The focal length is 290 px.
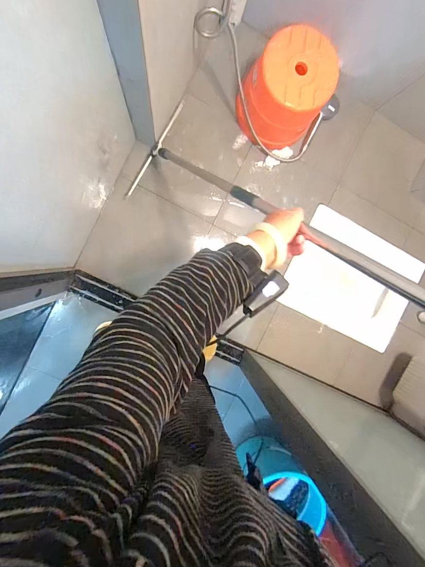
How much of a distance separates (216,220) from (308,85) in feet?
1.703

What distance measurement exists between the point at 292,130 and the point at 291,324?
0.765 m

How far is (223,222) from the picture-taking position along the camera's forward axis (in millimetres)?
1139

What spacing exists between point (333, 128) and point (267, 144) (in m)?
0.364

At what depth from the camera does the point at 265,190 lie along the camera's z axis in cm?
115.7

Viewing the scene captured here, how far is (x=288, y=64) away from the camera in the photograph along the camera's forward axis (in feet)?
2.933

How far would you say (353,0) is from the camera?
1.019m

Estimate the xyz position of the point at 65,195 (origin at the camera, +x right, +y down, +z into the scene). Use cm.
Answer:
(-38.3, -22.8, 75.9)

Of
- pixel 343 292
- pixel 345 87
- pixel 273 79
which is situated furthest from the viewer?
pixel 343 292

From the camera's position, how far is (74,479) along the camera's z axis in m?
0.149

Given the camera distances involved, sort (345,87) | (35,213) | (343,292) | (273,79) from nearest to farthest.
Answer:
(35,213) → (273,79) → (345,87) → (343,292)

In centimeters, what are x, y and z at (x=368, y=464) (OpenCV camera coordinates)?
(53.4, 61.7, 99.6)

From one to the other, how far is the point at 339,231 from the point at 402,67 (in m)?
0.580

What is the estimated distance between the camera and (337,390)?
1.197m

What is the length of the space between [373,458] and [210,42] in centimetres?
155.5

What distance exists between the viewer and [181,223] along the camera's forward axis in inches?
44.42

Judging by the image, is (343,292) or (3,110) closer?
(3,110)

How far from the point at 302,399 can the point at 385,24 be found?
135.2 cm

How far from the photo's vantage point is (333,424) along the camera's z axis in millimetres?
1094

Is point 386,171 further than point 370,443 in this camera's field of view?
Yes

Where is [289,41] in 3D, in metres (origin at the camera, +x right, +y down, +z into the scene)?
(0.231, -0.731, 0.881)

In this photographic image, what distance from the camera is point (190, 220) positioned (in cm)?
112.9
